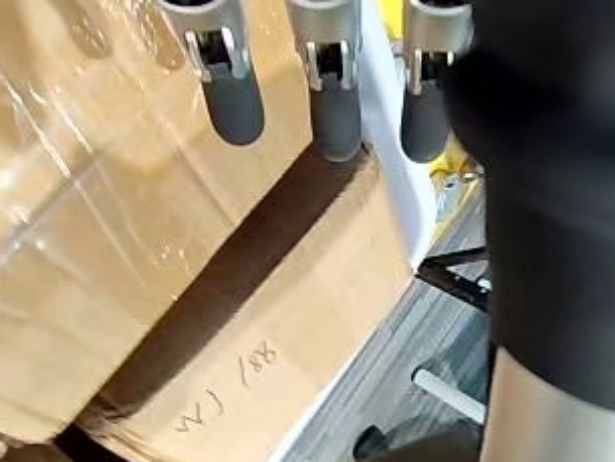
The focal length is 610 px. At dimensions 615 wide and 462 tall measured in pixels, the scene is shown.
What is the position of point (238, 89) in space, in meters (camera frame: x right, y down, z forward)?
(-0.017, -0.036, 0.171)

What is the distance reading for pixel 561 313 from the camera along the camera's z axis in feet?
0.21

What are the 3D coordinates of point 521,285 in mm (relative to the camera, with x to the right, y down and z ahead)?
(24, 6, 66)

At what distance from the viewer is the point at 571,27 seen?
53mm

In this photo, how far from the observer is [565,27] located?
0.174 feet

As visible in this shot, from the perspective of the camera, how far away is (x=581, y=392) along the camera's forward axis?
6.4 centimetres

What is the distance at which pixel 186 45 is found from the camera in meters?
0.16

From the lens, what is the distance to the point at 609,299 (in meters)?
0.06

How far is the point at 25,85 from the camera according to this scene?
220 millimetres

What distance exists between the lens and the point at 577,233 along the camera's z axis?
5.8 centimetres

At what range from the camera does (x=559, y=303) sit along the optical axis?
6.3 cm

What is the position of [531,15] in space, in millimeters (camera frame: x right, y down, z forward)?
(20, -19, 55)
